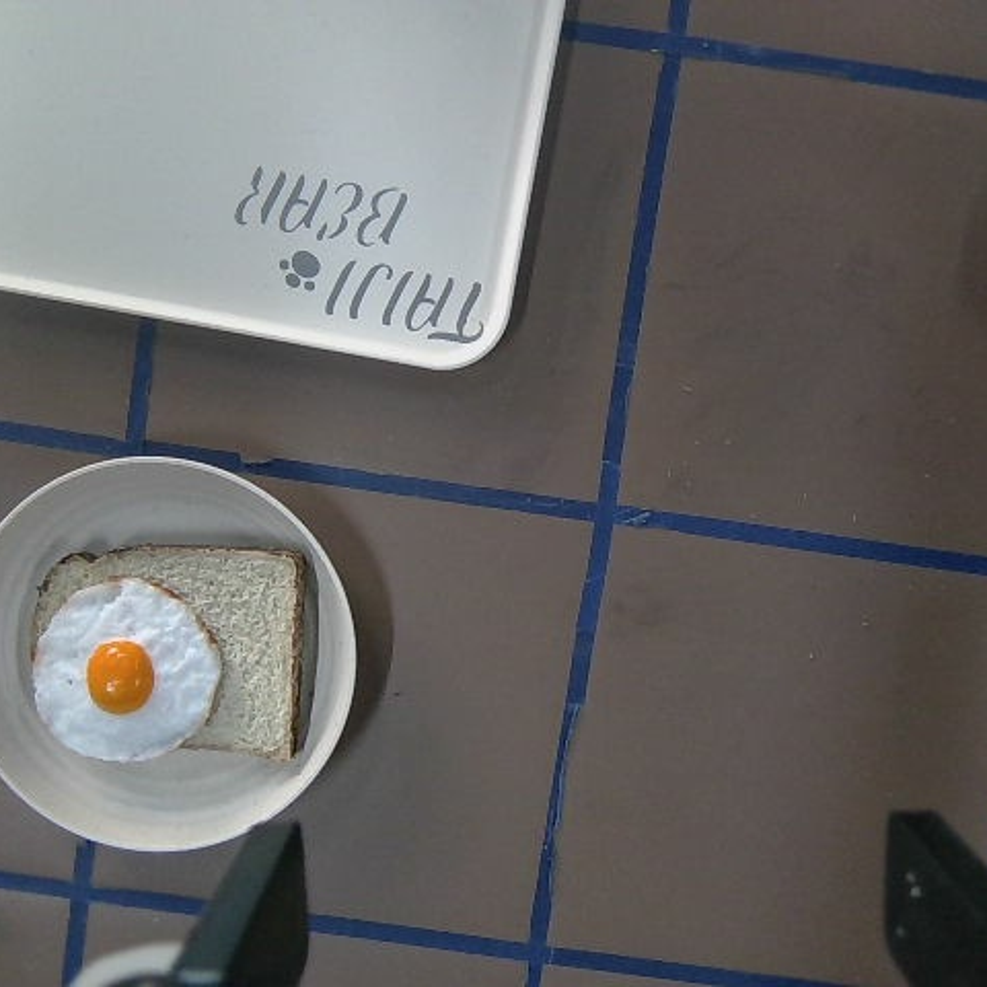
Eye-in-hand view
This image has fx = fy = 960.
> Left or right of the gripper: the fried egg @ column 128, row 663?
I'd say left.
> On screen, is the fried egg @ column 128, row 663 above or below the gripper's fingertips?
In the frame, the fried egg @ column 128, row 663 is above the gripper's fingertips.
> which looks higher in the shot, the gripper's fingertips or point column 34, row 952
The gripper's fingertips are higher in the shot.
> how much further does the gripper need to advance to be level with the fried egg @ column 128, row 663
About 298 mm.
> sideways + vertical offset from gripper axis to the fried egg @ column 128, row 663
It's 202 mm to the left and 58 mm down in the gripper's frame.
